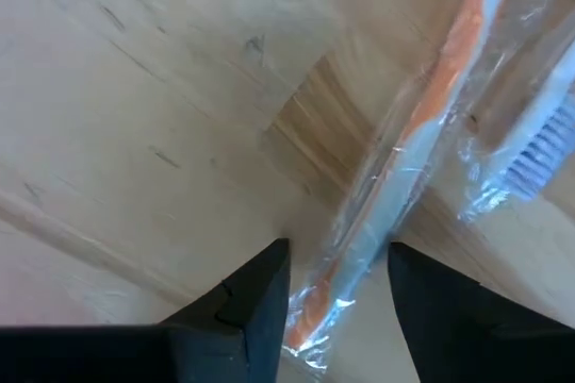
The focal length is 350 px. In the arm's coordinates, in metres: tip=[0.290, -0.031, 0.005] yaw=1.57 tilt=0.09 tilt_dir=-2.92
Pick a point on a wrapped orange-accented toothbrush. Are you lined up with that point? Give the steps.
Wrapped orange-accented toothbrush: at (391, 202)
Spot straight below the gripper: (340, 254)
Error right in the image ≈ 0.014 m
Error up in the image ≈ 0.018 m
Image right, in the arm's axes = (cos(yaw), sin(yaw)) = (cos(1.57), sin(1.57)) = (0.001, 1.000)
Image up, in the arm's axes = (-sin(yaw), cos(yaw)) = (-1.000, 0.001)
Move = error right × image right + error up × image up = 0.014 × (0.001, 1.000) + 0.018 × (-1.000, 0.001) = (-0.018, 0.014) m
Goal = tip + move = (0.290, -0.031) + (-0.018, 0.014) = (0.272, -0.017) m
Length of the move = √((-0.018)² + 0.014²) = 0.023 m
Lined up (within 0.02 m)? 0.023 ≥ 0.02, so no
